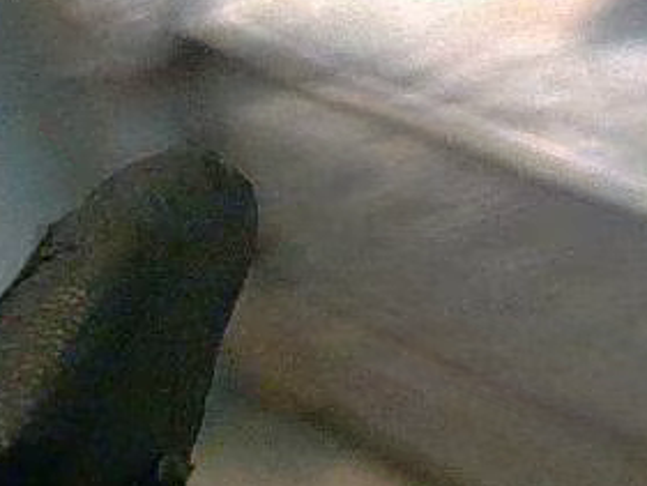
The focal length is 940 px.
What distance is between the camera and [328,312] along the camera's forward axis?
871 mm

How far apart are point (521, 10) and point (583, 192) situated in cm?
11.7

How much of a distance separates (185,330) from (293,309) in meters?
0.84

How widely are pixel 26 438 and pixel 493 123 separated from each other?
492mm

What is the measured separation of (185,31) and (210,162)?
628 mm

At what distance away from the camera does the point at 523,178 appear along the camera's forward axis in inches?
21.10

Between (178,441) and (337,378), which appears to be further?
(337,378)

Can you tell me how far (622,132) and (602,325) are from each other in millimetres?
153

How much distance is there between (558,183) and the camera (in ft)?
1.68

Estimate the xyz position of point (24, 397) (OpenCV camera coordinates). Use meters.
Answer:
(-0.019, 0.010, 0.065)

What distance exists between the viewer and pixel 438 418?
86.4cm

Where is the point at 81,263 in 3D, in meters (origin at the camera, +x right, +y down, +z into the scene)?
(-0.018, 0.001, 0.077)

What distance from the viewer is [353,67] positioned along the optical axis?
615mm

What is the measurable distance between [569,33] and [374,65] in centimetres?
14.2

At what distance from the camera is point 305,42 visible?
0.64 m

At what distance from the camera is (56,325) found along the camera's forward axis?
0.07 metres

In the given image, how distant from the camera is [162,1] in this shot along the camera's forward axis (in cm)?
66.3

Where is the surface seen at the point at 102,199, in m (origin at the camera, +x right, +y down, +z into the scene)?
(-0.020, -0.004, 0.088)

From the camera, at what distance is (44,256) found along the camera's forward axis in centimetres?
7.9
